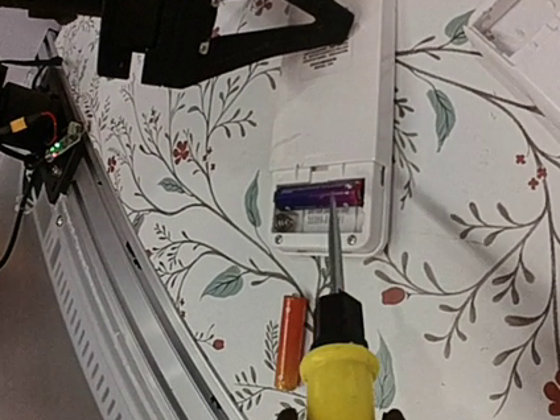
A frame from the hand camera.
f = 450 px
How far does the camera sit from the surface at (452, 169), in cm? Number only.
16.5
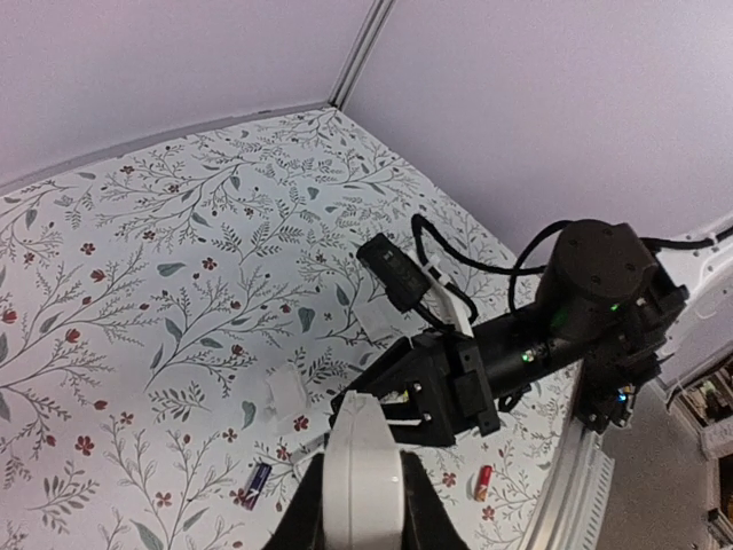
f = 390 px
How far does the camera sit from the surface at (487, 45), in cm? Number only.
63.4
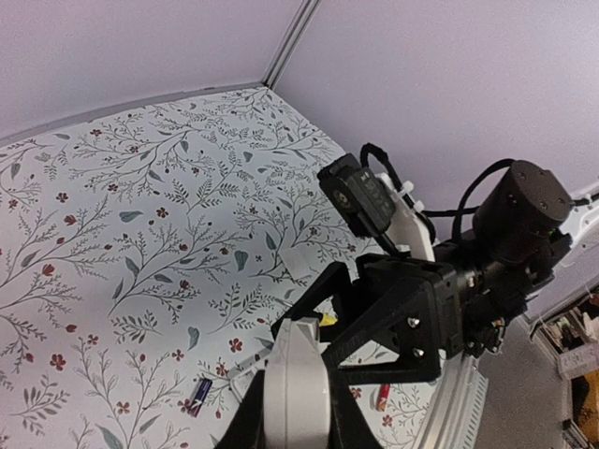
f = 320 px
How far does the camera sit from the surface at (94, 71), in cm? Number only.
41.8
